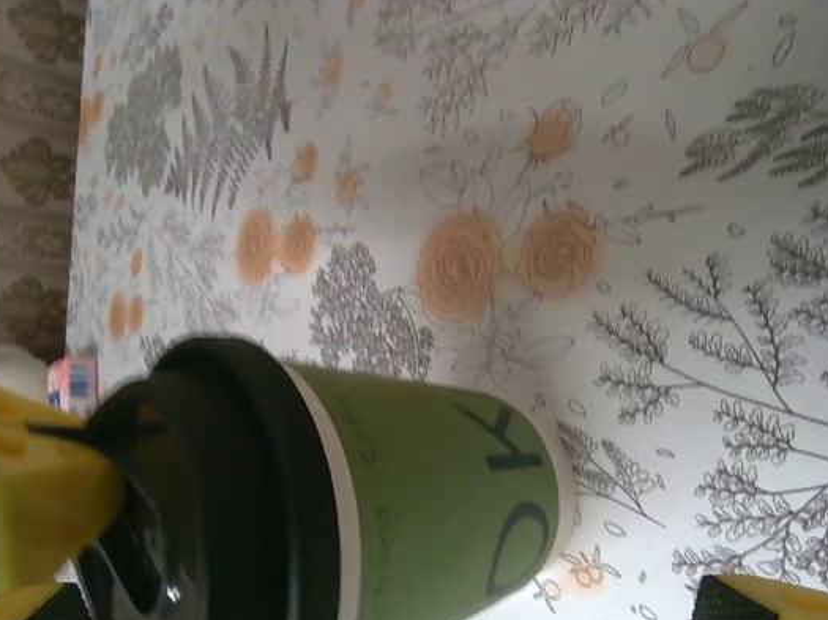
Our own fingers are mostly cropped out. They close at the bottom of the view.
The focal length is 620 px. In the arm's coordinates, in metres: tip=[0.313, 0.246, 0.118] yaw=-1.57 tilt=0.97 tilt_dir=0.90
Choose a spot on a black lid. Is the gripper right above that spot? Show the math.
Black lid: pixel (215, 619)
Spot straight below the gripper: (689, 529)
Gap right in the picture ≈ -0.025 m
Gap up in the picture ≈ -0.004 m
Picture right, in the arm's axes = (cos(yaw), sin(yaw)) = (cos(-1.57), sin(-1.57)) = (0.001, -1.000)
Picture up, in the arm's axes = (-sin(yaw), cos(yaw)) = (1.000, 0.001)
Move = gap right · picture right + gap up · picture up = -0.025 · (0.001, -1.000) + (-0.004) · (1.000, 0.001) = (-0.004, 0.025) m
New position = tip + move = (0.313, 0.246) + (-0.004, 0.025) = (0.309, 0.271) m
Length of the move = √((-0.004)² + 0.025²) = 0.025 m
Lined up (within 0.02 m)? 0.025 ≥ 0.02, so no
